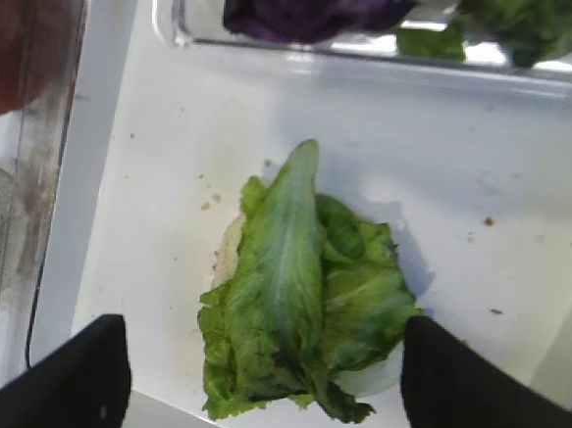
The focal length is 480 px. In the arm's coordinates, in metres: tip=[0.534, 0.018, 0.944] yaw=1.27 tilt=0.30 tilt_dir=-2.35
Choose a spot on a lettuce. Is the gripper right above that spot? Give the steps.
Lettuce: pixel (303, 295)
Where the gripper would land: (317, 254)
Offset right in the image ≈ -0.004 m
Offset up in the image ≈ -0.016 m
Image right, in the arm's axes = (cos(yaw), sin(yaw)) = (cos(1.27), sin(1.27)) = (0.296, 0.955)
Image up, in the arm's axes = (-sin(yaw), cos(yaw)) = (-0.955, 0.296)
Move = offset right · image right + offset up · image up = -0.004 · (0.296, 0.955) + (-0.016) · (-0.955, 0.296) = (0.014, -0.009) m
New position = tip + move = (0.534, 0.018) + (0.014, -0.009) = (0.548, 0.009) m
Distance to move = √(0.014² + (-0.009)²) = 0.017 m
Lined up (within 0.02 m)? 0.017 < 0.02, so yes
